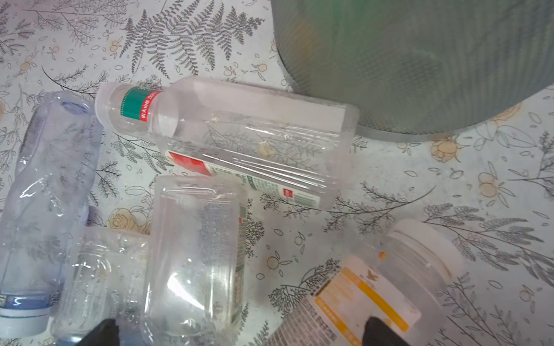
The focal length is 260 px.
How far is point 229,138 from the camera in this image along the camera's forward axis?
17.8 centimetres

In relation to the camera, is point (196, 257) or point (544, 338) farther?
point (544, 338)

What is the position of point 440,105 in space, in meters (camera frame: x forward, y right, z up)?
(0.173, 0.096, 0.037)

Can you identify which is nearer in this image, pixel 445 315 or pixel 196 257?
pixel 196 257

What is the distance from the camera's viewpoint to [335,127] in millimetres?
175

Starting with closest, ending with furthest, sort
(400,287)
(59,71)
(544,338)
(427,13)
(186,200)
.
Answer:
(427,13), (400,287), (186,200), (544,338), (59,71)

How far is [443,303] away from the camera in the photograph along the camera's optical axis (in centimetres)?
19.2

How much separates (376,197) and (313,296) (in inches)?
3.68

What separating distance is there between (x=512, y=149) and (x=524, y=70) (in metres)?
0.093

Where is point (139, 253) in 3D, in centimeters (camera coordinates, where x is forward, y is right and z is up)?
(17.1, -9.9, -5.4)

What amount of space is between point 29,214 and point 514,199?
361 mm

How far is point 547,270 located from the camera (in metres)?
0.196

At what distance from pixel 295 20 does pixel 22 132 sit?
0.307 meters

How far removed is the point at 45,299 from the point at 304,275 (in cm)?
20.2

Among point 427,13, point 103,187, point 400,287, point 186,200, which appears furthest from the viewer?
point 103,187

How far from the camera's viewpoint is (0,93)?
0.271 m

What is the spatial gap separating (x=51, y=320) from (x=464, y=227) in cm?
33.7

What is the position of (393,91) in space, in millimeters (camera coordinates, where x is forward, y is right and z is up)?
(167, 67, 44)

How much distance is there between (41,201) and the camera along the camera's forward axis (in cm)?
18.1

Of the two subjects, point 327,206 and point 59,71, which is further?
point 59,71

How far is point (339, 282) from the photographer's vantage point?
0.157 meters

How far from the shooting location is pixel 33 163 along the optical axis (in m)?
0.183

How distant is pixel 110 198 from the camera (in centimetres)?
22.8
